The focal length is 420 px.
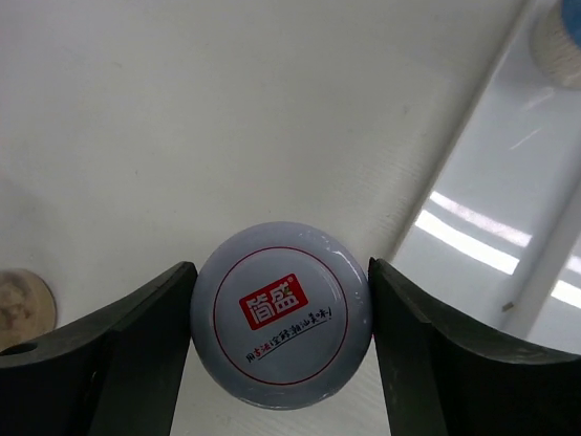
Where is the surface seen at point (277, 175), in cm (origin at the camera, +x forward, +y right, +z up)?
(26.7, -0.8, 2.7)

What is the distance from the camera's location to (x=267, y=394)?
11.9 cm

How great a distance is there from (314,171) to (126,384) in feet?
0.64

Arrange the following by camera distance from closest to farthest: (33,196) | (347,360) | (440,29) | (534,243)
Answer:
(347,360), (534,243), (440,29), (33,196)

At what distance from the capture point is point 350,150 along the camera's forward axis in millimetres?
264

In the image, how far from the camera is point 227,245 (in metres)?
0.13

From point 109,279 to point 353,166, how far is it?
17.5 centimetres

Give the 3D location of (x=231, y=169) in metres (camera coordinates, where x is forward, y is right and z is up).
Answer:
(0.272, -0.039, 0.032)

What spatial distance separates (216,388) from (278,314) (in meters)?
0.16

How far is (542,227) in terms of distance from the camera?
0.24m

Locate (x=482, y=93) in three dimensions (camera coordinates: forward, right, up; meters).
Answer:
(0.253, 0.120, 0.077)

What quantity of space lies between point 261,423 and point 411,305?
192 mm

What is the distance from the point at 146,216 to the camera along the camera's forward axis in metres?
0.28

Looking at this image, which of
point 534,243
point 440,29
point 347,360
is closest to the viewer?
point 347,360

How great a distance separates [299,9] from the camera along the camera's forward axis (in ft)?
0.91

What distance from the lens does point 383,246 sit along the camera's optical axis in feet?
0.84

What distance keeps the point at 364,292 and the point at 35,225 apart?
252 millimetres

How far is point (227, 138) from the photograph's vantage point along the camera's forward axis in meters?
0.27

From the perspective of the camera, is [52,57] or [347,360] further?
[52,57]

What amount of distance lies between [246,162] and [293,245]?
15.5 cm

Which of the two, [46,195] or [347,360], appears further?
[46,195]

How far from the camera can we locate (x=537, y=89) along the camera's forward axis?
0.25 meters

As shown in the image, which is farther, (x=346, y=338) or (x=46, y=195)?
(x=46, y=195)
